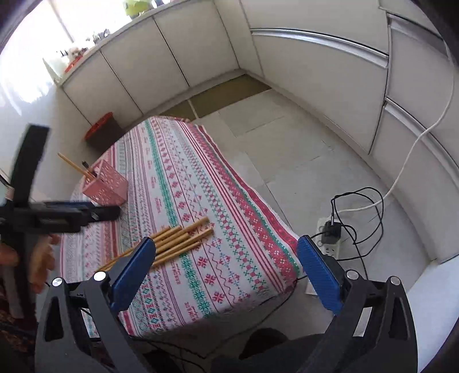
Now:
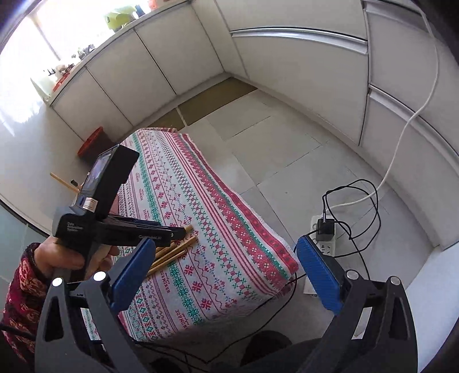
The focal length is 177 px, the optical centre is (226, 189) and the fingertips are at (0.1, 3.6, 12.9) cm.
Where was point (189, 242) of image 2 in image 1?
[204, 234]
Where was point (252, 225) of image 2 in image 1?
[269, 222]
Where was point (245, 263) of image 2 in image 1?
[262, 257]
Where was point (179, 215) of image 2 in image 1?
[195, 205]
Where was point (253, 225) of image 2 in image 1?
[270, 221]
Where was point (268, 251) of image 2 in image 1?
[284, 247]
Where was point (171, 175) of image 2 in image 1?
[187, 165]
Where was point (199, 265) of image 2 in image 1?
[214, 258]
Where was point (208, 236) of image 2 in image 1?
[225, 229]
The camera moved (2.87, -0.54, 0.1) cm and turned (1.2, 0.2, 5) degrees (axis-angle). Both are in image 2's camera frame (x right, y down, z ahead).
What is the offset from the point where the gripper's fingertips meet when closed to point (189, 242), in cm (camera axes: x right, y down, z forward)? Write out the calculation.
In image 1: (204, 234)
Lens distortion: too large to triangulate
Depth ≈ 25.9 cm
Right of the camera ≈ -5.7 cm
Down from the camera ≈ 8.2 cm
From the fingertips = (right, down, depth) - fingertips = (-5.7, 8.2, 25.9) - (0.1, 3.6, 12.9) = (-5.8, 4.6, 13.0) cm
Would closing now pinch that exact spot? no
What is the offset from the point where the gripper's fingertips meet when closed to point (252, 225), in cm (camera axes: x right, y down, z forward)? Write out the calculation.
In image 1: (269, 222)
Lens distortion: too large to triangulate
Depth ≈ 25.5 cm
Right of the camera ≈ 3.8 cm
Down from the camera ≈ 5.4 cm
From the fingertips = (right, down, depth) - fingertips = (3.8, 5.4, 25.5) - (0.1, 3.6, 12.9) = (3.7, 1.8, 12.6) cm
Would closing now pinch that exact spot? no
